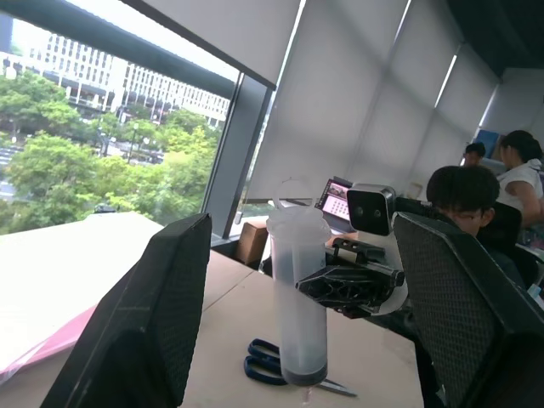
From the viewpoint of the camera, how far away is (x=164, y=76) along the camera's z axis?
108.3cm

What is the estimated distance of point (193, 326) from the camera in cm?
8.2

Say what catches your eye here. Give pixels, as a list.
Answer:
- table (374, 357)

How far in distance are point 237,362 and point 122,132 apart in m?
0.83

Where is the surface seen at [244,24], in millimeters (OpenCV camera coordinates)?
(-104, -582, 1087)

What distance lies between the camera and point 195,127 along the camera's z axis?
4.081 feet

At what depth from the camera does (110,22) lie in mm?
913

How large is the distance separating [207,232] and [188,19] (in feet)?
3.27

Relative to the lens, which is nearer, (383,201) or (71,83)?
(383,201)

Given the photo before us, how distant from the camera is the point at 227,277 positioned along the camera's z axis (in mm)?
726

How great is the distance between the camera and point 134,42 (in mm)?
978

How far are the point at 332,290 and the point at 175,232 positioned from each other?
0.21 metres

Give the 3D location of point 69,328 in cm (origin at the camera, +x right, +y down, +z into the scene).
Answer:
(-25.3, 14.8, 41.3)

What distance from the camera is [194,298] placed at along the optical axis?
0.08m

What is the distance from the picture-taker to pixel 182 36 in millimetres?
935

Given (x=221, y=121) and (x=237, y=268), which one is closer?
(x=237, y=268)

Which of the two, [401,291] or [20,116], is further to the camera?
[20,116]

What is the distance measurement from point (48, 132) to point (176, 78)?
0.41 meters
